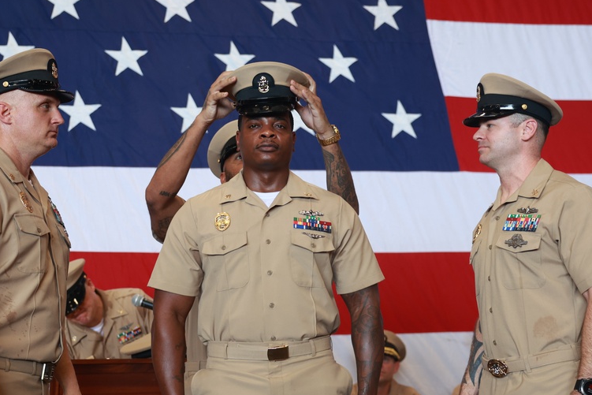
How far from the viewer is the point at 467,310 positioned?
530 centimetres

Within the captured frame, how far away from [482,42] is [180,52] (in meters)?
2.08

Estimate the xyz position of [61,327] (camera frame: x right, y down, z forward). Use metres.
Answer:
(-0.74, 0.41, 2.57)

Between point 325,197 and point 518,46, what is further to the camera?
point 518,46

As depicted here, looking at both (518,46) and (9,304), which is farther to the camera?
(518,46)

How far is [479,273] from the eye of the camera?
9.33 ft

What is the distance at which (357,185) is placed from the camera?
5.36 meters

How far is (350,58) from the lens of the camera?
5581 millimetres

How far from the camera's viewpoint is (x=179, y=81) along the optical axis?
211 inches

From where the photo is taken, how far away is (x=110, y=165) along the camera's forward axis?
5.16 m

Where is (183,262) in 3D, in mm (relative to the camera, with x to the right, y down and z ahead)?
(-357, 207, 2581)

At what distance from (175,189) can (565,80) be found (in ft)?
11.5

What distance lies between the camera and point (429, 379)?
203 inches

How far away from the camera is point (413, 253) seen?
529 centimetres

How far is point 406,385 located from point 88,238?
7.16ft

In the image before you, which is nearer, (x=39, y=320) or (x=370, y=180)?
(x=39, y=320)

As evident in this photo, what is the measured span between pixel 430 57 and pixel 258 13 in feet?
3.98

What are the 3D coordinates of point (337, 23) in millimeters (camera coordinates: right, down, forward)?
(286, -1192, 5632)

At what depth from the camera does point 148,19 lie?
213 inches

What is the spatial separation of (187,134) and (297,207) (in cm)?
72

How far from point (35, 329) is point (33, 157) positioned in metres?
0.58
